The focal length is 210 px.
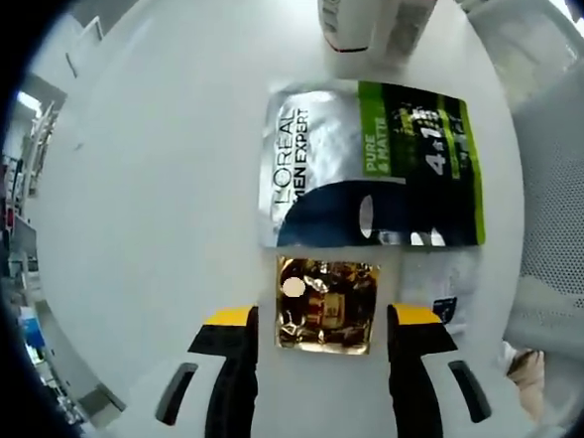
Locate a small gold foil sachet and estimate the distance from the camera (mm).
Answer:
(326, 304), 121 mm

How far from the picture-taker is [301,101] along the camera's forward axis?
0.129 metres

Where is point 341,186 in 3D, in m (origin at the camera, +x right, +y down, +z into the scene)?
(0.029, -0.019, 0.120)

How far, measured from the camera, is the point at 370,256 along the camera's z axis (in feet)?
0.387

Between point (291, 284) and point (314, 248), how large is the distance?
0.027m

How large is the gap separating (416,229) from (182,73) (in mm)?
248

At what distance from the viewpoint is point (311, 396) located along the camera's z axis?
119 mm

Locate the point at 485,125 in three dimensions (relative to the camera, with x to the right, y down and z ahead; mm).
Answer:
(157, -79, 105)

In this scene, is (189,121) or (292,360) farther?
(189,121)

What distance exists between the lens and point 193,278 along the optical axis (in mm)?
138

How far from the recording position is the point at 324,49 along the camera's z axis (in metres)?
0.131

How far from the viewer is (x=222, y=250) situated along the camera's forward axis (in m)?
0.134

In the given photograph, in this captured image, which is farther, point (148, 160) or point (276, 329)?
point (148, 160)

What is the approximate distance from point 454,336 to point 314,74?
0.224 meters

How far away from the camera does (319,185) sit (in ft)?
0.403

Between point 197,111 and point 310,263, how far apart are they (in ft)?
0.485

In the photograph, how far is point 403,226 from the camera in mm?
113
